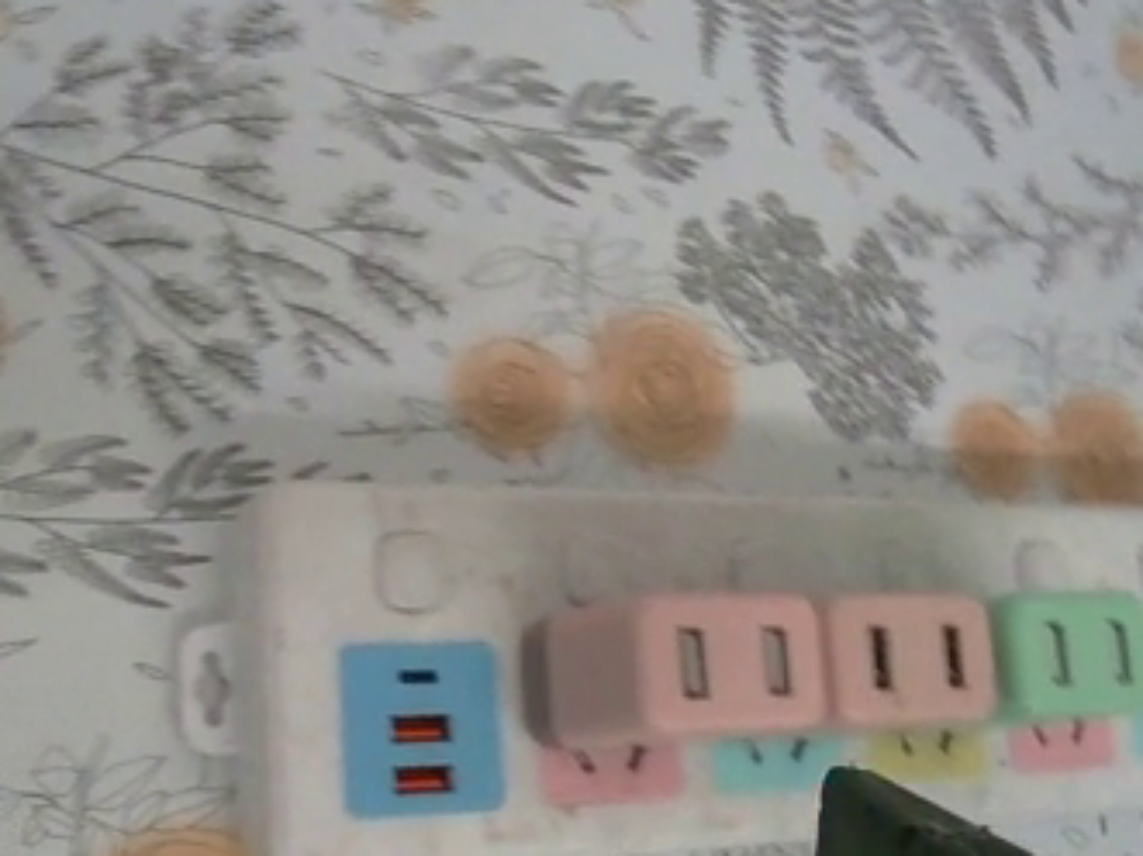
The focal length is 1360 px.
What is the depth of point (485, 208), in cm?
32.3
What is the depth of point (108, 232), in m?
0.288
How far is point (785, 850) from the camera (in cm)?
33.0
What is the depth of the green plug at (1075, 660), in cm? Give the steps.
Real size ~ 2.6 cm
Opposite edges: (1070, 592), (1080, 719)
Apparent size = sqrt((1080 - 1070)**2 + (719 - 592)**2) = 127 px
Distance = focal length * real size / apparent size = 1360 * 2.6 / 127 = 27.8 cm
